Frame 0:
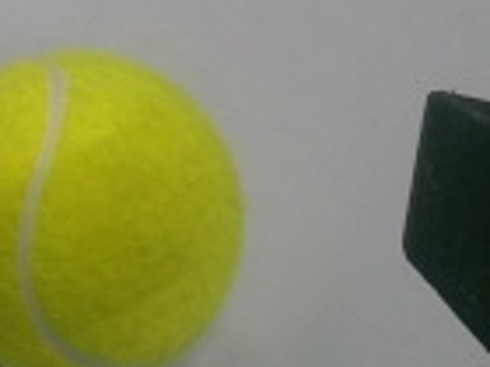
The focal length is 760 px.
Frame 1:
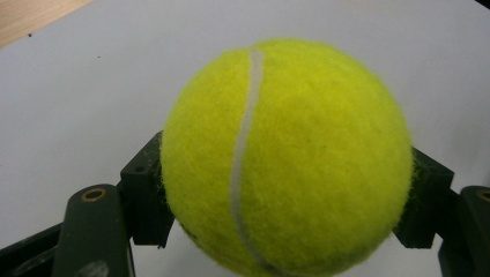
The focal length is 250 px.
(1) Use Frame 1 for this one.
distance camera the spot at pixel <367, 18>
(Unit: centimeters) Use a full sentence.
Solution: Relative to the camera, the spot at pixel <367, 18> sits at a depth of 26.8cm.
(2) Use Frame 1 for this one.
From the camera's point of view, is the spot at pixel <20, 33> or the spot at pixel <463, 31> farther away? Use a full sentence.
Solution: Of the spot at pixel <463, 31> and the spot at pixel <20, 33>, the one farther from the camera is the spot at pixel <463, 31>.
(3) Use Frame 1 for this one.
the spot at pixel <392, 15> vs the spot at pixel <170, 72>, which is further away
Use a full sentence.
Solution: Looking at the spot at pixel <392, 15> and the spot at pixel <170, 72>, the one further back is the spot at pixel <392, 15>.
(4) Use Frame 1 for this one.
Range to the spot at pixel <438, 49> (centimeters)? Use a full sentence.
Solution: The spot at pixel <438, 49> lies at roughly 26.6cm from the camera.
